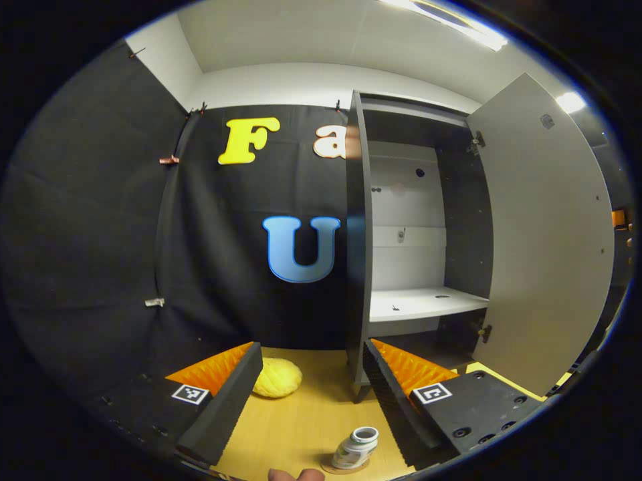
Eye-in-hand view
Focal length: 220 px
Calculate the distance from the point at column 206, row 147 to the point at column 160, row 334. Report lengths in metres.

0.981 metres

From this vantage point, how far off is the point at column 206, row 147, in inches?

31.4 inches

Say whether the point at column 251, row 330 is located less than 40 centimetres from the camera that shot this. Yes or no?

no

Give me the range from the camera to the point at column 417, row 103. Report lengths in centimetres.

42.8 centimetres

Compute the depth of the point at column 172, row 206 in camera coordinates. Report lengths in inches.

29.6 inches

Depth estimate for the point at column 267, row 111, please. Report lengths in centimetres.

86.1 centimetres

